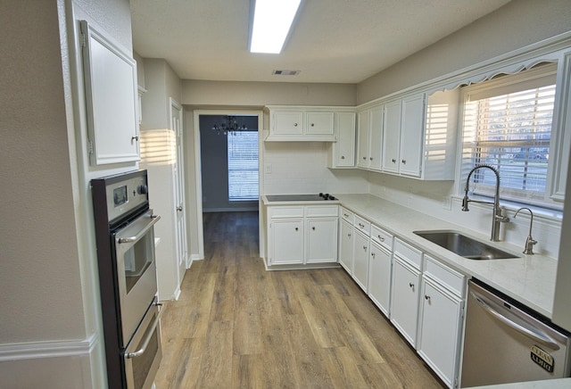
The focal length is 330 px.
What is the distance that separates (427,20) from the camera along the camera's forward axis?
235 cm

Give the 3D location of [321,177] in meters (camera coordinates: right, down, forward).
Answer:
(0.53, -0.24, 4.80)

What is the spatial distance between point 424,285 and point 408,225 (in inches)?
25.3

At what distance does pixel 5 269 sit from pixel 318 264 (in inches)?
141

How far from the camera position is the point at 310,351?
260 cm

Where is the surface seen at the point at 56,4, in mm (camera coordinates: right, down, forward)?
(-801, -667, 1152)

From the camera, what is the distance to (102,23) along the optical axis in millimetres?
1562

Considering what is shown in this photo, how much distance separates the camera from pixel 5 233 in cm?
123

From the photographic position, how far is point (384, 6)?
2.11m

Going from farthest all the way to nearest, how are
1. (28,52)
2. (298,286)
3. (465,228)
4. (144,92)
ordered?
(298,286)
(144,92)
(465,228)
(28,52)

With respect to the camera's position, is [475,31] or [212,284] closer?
[475,31]

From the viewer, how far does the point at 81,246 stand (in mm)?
1299

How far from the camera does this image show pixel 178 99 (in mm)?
4035

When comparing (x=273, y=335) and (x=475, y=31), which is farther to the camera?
(x=273, y=335)

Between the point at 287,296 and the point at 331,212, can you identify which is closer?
the point at 287,296

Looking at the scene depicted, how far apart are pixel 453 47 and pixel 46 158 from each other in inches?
111

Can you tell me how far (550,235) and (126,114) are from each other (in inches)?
98.4

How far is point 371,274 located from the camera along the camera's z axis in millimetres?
3273

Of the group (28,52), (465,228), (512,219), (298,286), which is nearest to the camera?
(28,52)

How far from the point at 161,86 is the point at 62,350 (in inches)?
102

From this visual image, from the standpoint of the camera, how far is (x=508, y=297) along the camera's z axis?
161cm

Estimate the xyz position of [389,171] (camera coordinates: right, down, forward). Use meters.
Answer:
(1.11, -0.24, 3.52)

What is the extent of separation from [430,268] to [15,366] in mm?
2251
